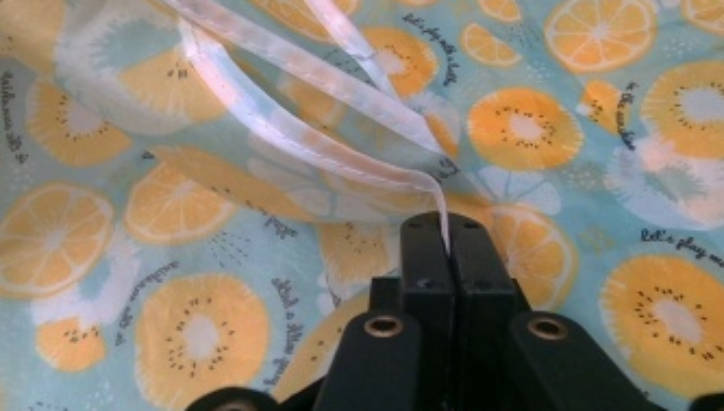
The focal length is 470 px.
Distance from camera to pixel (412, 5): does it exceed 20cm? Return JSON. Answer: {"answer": true}
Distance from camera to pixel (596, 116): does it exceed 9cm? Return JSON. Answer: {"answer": true}
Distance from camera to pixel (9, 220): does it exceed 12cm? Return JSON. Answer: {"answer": true}
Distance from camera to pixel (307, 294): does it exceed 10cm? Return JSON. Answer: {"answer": true}
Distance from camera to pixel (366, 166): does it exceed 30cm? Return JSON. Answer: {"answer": false}
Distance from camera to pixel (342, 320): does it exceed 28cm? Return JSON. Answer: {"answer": false}
